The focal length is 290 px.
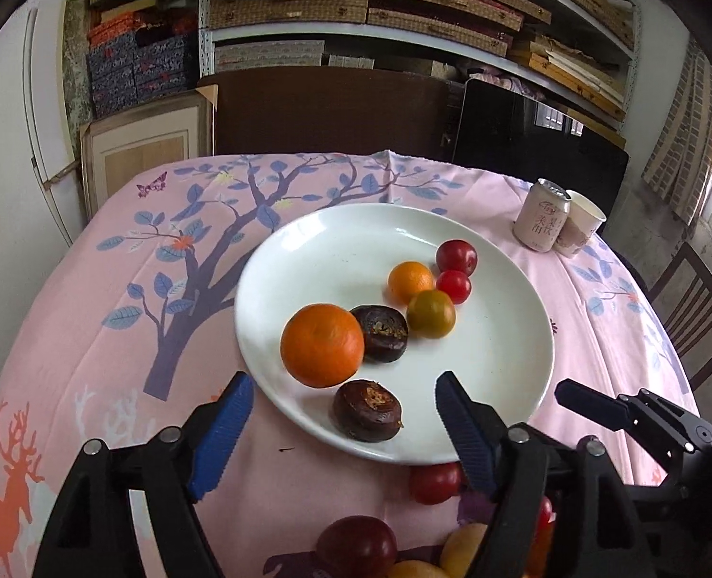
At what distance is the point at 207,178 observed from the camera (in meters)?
0.379

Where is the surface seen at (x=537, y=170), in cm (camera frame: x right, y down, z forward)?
(72.9, -48.2, 94.6)

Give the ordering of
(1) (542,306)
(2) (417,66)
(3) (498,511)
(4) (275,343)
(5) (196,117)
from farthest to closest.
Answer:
1. (2) (417,66)
2. (5) (196,117)
3. (1) (542,306)
4. (4) (275,343)
5. (3) (498,511)

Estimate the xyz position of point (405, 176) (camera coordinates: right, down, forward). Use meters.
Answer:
(0.079, -0.179, 0.441)

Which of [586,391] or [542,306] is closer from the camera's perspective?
[586,391]

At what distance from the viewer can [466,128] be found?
86.7 cm

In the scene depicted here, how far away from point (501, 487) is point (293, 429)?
0.463 feet

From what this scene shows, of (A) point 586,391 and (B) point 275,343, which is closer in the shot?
(A) point 586,391

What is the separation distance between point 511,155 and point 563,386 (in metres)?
1.056

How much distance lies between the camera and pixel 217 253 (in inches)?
10.77

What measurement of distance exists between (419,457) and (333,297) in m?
0.148

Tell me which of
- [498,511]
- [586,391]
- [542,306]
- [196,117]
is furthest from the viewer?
[196,117]

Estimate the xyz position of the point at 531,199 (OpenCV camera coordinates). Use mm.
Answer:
(233, -120, 327)

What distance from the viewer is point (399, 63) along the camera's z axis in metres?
0.866

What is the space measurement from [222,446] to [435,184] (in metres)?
0.450

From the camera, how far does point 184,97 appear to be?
2.389 ft

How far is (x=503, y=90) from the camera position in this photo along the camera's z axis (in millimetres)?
752

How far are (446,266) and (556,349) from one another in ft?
0.465

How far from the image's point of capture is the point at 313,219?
0.911 ft

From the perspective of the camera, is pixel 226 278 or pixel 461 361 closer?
pixel 461 361

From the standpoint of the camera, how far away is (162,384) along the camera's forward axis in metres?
0.172

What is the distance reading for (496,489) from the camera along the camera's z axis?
0.184ft

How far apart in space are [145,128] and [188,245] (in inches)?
36.50
